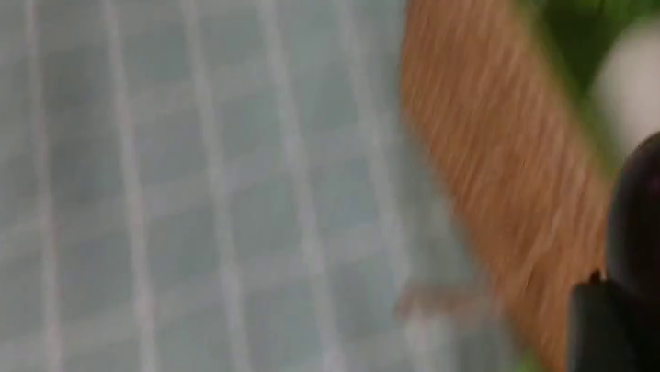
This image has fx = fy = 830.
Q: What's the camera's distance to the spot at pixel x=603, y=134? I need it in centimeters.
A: ~38.4 cm
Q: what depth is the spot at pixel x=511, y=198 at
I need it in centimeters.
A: ~34.3 cm
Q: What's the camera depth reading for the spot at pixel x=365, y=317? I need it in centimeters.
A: ~40.2 cm
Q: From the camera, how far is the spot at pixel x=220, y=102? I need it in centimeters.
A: ~45.0 cm
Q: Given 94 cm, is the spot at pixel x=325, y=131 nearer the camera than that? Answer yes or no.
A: Yes
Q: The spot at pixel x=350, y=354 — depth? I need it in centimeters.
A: ~39.6 cm
